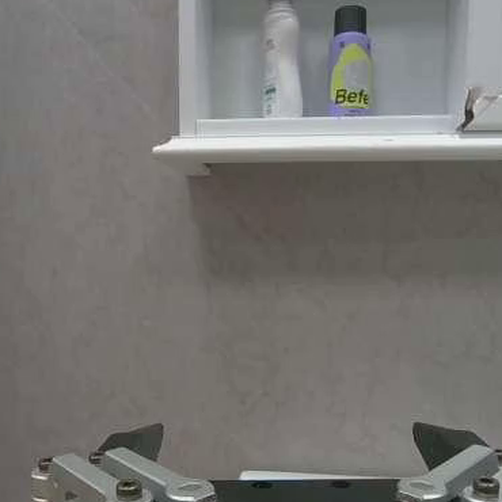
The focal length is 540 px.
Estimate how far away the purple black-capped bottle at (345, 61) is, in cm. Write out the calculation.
Actual span: about 4.4 cm
Opposite edges: (330, 61), (372, 61)
Apparent span = 372 - 330 = 42 px
Depth = focal length * actual span / apparent span = 540 * 4.4 / 42 = 56.6 cm
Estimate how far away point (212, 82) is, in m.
0.615
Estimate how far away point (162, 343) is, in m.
0.678
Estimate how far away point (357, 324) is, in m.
0.642
